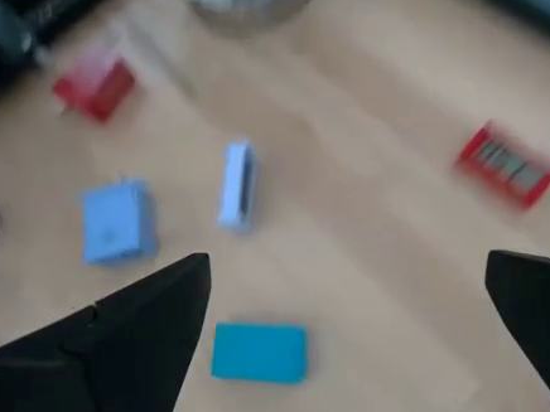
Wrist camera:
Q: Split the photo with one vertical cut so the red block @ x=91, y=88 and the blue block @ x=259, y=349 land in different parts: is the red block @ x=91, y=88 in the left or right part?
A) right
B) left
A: B
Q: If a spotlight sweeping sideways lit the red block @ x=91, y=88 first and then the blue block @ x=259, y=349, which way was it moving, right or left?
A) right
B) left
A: A
